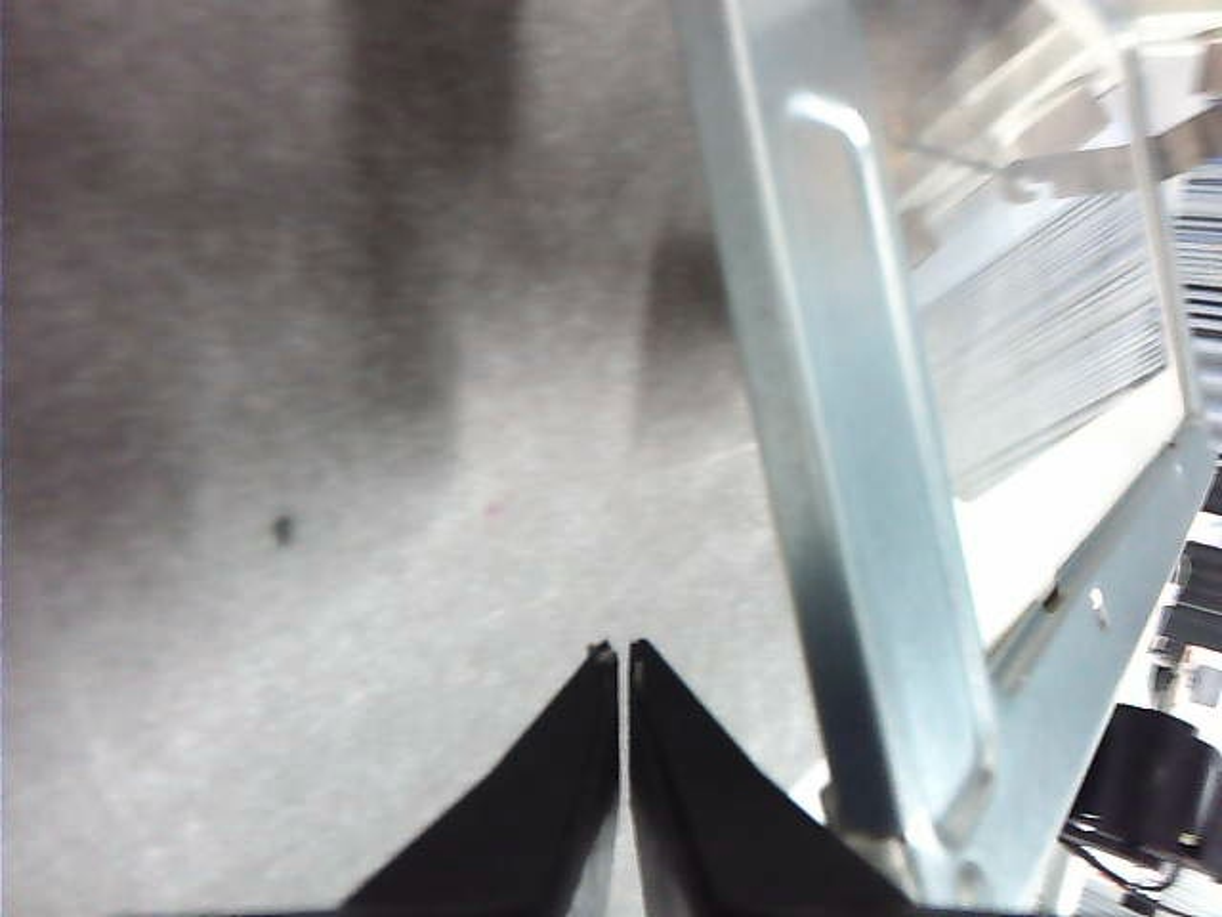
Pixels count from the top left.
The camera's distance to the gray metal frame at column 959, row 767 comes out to 165 millimeters.
